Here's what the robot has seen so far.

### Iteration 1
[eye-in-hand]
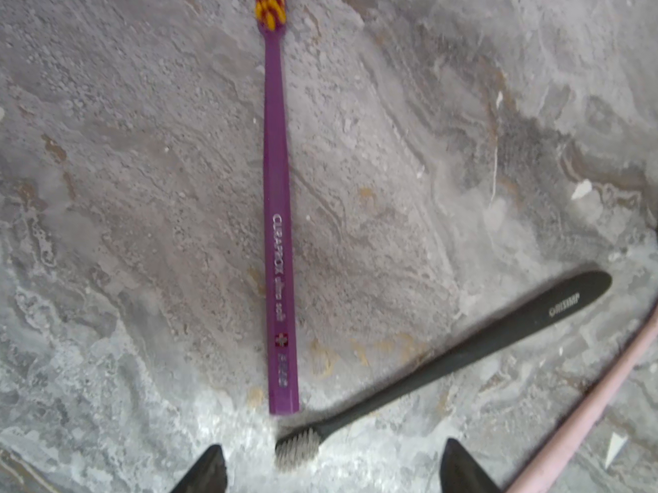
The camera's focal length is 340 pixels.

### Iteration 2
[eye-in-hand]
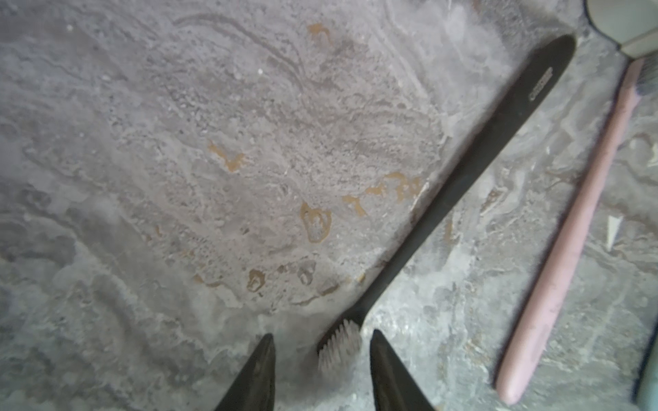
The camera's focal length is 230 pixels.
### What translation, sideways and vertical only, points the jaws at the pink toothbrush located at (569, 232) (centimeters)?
right: 12.5 cm; up: 2.6 cm

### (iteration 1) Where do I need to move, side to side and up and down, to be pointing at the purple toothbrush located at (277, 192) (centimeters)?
left: 2.4 cm; up: 4.9 cm

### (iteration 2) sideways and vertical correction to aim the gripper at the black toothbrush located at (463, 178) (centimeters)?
right: 6.5 cm; up: 5.2 cm

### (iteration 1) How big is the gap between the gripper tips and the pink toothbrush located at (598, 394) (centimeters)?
roughly 15.7 cm

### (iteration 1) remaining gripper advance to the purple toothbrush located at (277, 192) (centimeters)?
roughly 7.9 cm

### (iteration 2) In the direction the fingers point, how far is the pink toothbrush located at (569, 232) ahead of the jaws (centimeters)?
roughly 3.7 cm

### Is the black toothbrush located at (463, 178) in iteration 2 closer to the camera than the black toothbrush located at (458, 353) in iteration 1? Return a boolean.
true

